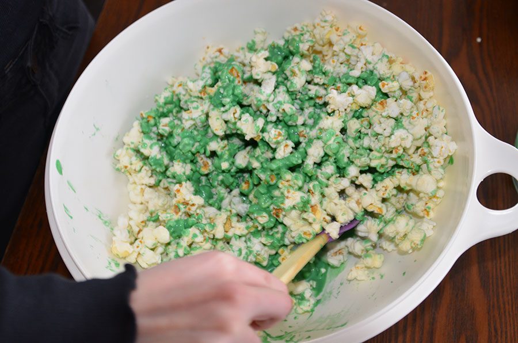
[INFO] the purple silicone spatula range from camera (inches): 25.2
